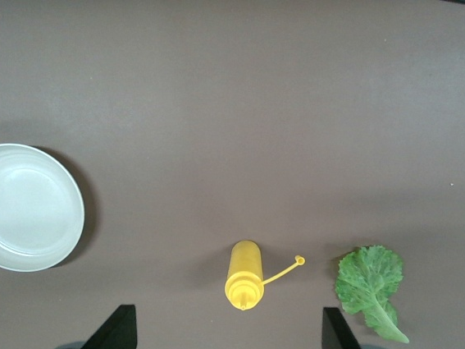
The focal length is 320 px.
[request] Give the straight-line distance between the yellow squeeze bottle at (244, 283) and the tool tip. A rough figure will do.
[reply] About 8in straight-line.
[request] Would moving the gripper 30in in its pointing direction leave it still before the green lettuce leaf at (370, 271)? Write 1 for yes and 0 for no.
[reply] 0
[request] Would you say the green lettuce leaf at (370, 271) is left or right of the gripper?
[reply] That's right.
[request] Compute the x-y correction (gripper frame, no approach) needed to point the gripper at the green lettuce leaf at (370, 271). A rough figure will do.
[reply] It's 8in to the right and 4in down.
